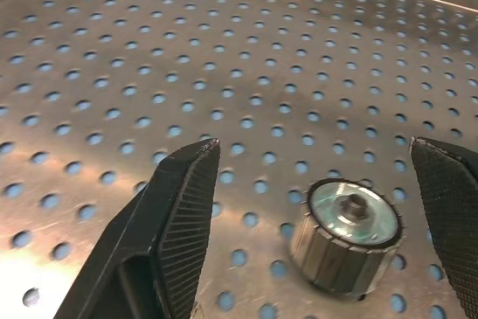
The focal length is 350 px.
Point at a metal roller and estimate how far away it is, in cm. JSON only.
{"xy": [346, 240], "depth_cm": 11.7}
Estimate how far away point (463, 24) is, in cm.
28.2
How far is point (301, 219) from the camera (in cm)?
13.3
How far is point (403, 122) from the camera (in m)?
0.201
